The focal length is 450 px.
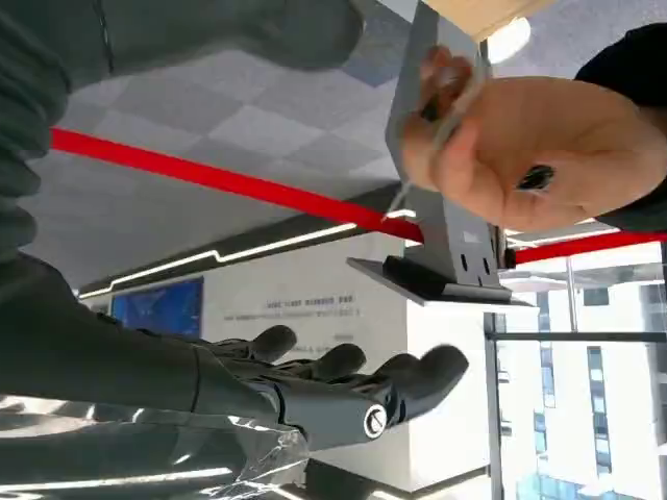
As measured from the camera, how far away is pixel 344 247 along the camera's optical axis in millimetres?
3881

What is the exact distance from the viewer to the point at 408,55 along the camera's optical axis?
137.2cm

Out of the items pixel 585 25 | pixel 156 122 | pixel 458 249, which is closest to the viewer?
pixel 458 249

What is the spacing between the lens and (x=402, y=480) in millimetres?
3055

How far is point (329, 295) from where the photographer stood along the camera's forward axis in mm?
3943

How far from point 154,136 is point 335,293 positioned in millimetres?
1933

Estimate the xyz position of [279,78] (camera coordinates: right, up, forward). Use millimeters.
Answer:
(-241, 772, 2037)

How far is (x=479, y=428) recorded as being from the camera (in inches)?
143.26

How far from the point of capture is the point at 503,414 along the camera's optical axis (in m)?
3.817

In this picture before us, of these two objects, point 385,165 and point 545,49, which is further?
point 385,165

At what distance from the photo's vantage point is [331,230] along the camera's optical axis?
4.043 m

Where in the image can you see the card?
[469,97]

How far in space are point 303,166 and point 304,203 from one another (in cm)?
214.6

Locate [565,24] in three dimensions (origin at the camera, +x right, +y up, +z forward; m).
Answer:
(0.884, 0.861, 1.694)

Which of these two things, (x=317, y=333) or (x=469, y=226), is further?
(x=317, y=333)

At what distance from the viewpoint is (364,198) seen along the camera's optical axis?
376.8 centimetres

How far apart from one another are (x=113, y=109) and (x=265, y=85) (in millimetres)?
862

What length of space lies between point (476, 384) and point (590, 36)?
278.5 centimetres
